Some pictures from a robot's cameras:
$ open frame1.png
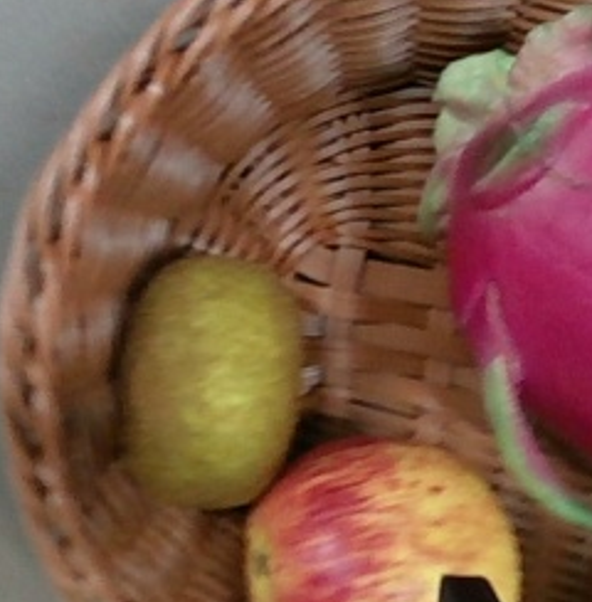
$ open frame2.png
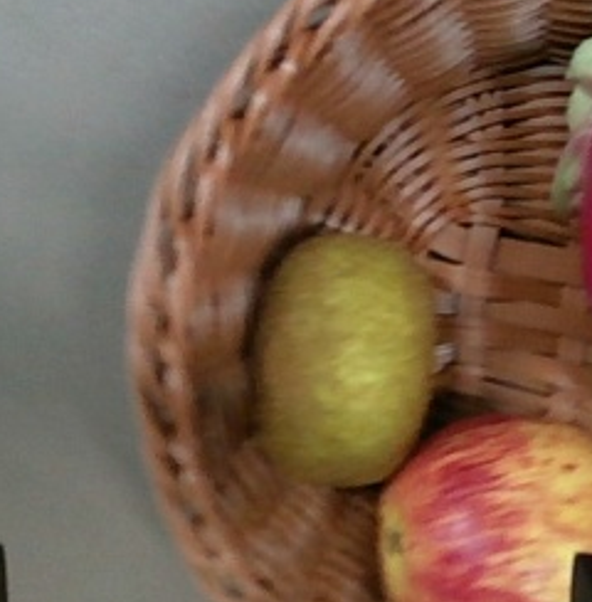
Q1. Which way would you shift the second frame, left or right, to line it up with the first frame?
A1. left

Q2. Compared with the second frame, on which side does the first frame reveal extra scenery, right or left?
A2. right

